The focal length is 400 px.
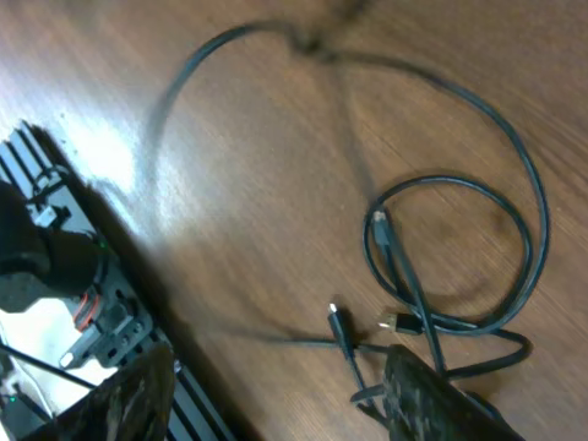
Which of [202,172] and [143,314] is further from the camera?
[202,172]

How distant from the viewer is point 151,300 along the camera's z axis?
38.7 centimetres

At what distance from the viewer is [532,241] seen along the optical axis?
12.13 inches

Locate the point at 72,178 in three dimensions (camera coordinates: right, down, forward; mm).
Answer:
(-247, -47, 433)

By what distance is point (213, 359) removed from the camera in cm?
36.0

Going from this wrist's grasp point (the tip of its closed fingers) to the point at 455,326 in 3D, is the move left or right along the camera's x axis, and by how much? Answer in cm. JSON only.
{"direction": "right", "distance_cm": 12.8}

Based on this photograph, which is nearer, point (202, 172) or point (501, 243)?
point (501, 243)

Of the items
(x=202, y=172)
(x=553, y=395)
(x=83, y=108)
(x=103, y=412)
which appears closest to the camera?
(x=103, y=412)

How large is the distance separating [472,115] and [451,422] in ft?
1.059

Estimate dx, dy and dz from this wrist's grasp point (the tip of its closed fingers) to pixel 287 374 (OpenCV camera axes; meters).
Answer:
(-0.003, 0.097, 0.246)

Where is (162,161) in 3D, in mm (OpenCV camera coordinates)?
(-138, -62, 410)

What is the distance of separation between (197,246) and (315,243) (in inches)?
4.57

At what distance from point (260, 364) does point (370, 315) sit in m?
0.106

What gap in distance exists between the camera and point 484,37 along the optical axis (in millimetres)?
344

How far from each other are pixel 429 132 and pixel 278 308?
200 millimetres

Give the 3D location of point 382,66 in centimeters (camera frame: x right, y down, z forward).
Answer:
(8.0, -14.0, 36.3)

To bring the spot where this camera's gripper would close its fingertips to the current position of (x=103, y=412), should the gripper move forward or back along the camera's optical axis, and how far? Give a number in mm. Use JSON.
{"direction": "back", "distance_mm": 33}

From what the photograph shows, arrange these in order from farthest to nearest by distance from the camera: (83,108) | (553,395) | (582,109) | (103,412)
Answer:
(83,108) → (582,109) → (553,395) → (103,412)

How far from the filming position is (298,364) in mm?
339

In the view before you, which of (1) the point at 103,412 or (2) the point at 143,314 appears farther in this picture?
(2) the point at 143,314

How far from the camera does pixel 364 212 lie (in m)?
0.346

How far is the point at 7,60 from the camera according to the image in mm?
500

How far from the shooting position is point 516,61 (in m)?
0.333

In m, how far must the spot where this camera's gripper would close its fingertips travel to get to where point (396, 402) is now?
0.027

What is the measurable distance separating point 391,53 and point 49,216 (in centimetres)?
36.4

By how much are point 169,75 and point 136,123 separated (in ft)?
0.207

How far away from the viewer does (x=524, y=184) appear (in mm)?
316
